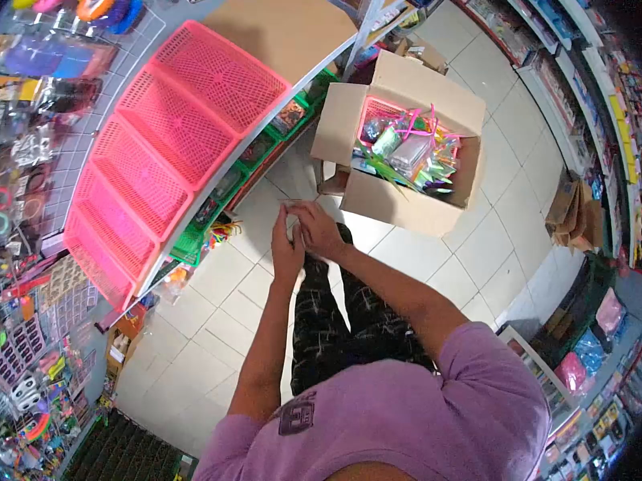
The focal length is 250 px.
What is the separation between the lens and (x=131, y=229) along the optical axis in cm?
46.5

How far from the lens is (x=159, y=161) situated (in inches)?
15.02

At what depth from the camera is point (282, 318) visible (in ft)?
1.505

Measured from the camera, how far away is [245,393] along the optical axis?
13.51 inches

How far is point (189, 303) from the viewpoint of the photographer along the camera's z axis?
52.67 inches

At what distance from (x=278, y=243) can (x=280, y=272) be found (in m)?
0.057

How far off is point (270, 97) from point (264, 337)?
1.481ft

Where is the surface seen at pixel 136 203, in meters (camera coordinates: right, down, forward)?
(-0.398, -0.083, 0.424)

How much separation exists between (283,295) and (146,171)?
40.4cm

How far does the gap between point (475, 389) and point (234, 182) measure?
752 millimetres

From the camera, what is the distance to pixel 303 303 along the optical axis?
767mm

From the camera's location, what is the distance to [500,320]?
1.588 meters

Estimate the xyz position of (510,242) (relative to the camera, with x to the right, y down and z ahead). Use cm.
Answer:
(133.8, 0.4, 135.8)

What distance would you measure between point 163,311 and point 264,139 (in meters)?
1.308

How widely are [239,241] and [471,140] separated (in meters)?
1.198

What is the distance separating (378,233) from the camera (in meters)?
1.256

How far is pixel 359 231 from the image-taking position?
1.268 meters

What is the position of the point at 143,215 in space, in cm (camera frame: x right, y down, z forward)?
(-38.0, -5.7, 43.2)
